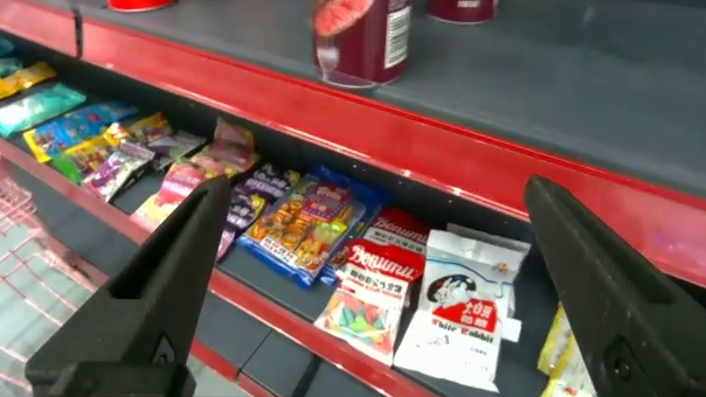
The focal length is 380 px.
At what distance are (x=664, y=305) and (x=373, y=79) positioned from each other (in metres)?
0.20

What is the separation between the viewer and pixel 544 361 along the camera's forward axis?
0.54 m

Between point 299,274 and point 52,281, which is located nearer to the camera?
point 299,274

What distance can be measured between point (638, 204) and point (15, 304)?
1.56 meters

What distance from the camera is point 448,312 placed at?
556 mm

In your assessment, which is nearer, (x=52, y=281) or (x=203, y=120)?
(x=203, y=120)

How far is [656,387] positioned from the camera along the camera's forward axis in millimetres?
69

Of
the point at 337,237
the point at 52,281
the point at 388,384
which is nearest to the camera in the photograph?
the point at 388,384

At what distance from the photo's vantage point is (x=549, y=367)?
53.0 centimetres

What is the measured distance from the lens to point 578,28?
0.34m

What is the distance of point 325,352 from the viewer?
58.5 centimetres

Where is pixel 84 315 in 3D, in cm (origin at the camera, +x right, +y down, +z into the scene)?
(-5.1, 2.2, 7.2)

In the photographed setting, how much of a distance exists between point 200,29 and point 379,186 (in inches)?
18.54

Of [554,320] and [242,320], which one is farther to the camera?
[242,320]

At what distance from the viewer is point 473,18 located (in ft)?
1.13

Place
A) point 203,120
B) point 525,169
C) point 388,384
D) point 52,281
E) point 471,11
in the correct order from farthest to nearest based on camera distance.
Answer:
point 52,281 → point 203,120 → point 388,384 → point 471,11 → point 525,169

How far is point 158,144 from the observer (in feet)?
2.98

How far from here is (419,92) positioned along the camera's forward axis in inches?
9.76

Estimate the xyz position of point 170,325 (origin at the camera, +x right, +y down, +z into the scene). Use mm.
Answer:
(-40, 28, 82)

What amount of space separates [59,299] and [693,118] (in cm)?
149.7

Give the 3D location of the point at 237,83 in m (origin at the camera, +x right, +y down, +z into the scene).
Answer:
(-0.087, -0.087, 0.291)

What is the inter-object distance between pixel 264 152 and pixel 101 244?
28.53 inches

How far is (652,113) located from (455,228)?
464 millimetres
